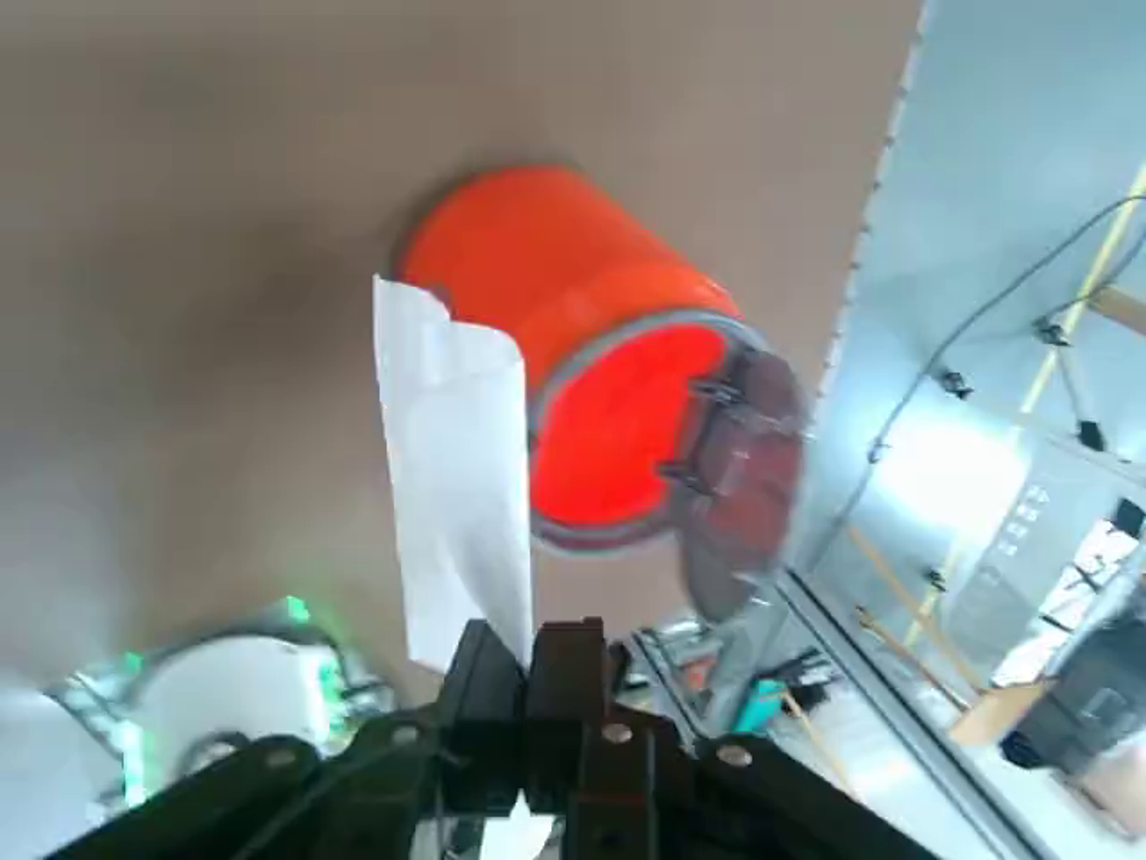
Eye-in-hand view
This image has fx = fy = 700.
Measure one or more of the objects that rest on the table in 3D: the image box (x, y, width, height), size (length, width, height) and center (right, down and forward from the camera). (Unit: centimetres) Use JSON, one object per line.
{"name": "orange container", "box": [399, 167, 357, 381], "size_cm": [16.7, 12.7, 20.4], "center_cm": [-2.2, -5.6, 43.2]}

